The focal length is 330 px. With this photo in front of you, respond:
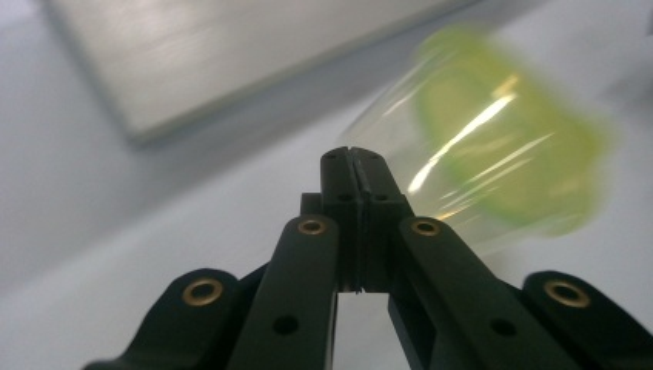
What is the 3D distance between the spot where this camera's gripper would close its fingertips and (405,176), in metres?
0.11

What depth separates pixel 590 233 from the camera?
205 millimetres

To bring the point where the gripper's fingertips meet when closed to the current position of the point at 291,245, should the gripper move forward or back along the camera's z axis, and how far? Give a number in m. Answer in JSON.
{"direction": "back", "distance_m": 0.040}

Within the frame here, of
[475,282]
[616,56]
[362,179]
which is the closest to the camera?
[475,282]

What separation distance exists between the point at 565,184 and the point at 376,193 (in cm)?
19.8

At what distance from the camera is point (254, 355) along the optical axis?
0.154 feet

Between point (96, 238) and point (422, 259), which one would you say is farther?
point (96, 238)

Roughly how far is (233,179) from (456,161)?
14.3cm

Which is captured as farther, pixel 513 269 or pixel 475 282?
pixel 513 269

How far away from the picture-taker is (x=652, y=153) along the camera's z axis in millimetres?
249

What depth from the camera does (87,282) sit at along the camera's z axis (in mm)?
155

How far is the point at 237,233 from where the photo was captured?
0.18 m

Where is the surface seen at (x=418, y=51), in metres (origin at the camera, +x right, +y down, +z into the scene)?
(0.078, -0.112, 0.279)

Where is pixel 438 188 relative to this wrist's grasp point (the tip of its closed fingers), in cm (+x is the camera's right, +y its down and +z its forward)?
(6.0, -0.4, 9.5)

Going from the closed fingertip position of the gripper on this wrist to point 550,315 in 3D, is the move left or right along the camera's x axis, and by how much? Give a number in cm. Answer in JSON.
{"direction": "right", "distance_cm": 2.7}

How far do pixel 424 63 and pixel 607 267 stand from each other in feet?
0.61

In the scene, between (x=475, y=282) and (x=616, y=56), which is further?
(x=616, y=56)

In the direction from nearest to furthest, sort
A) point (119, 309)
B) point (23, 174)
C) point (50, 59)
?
point (119, 309), point (23, 174), point (50, 59)

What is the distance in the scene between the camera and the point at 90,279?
15.6 centimetres

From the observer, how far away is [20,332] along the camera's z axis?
0.14 metres

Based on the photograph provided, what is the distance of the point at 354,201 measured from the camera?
0.09 m

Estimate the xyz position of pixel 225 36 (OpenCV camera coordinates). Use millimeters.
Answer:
(-73, -108, 243)

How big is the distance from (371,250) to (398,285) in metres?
0.01

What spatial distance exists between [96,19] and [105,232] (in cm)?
16.6

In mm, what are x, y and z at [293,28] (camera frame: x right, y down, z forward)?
(-24, -120, 256)

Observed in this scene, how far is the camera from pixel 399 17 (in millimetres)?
275

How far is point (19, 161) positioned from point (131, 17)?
0.13 meters
